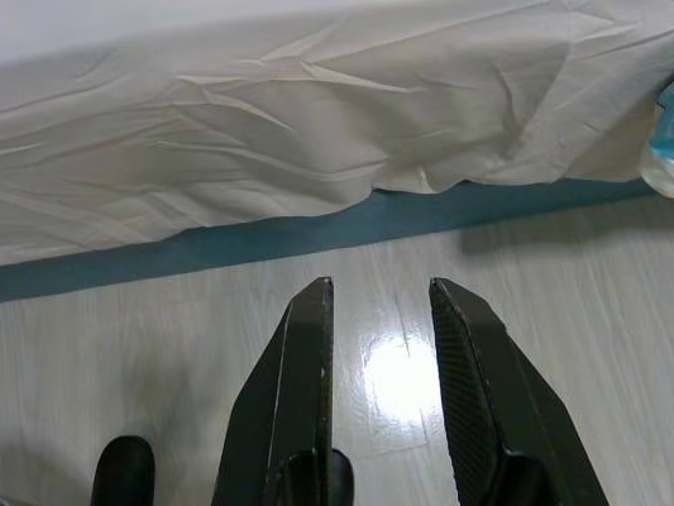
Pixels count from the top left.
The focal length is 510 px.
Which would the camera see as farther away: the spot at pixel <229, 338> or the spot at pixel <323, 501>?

spot at pixel <229, 338>

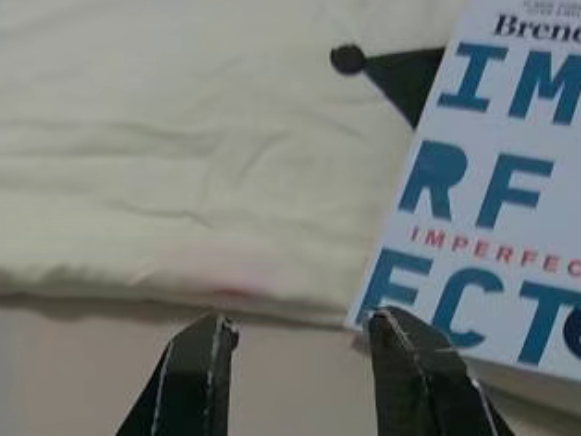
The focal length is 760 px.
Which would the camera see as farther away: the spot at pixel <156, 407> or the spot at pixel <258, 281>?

spot at pixel <258, 281>

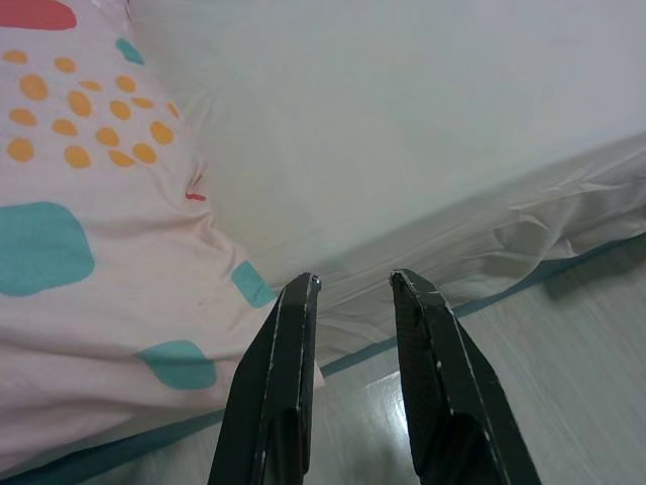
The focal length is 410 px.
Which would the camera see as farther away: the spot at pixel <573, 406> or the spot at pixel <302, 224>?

spot at pixel <573, 406>

